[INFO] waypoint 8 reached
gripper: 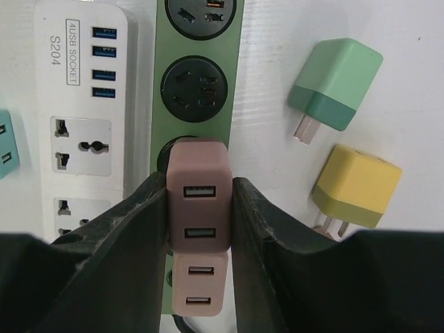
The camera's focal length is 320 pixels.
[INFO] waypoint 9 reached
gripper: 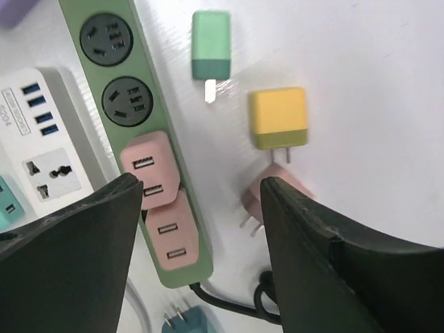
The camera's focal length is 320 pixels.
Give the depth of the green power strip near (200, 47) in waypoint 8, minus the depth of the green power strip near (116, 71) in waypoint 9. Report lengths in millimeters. -53
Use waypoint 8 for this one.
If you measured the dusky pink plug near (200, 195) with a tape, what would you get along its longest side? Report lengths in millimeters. 51
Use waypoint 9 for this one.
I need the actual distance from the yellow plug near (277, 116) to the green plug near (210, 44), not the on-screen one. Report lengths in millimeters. 73
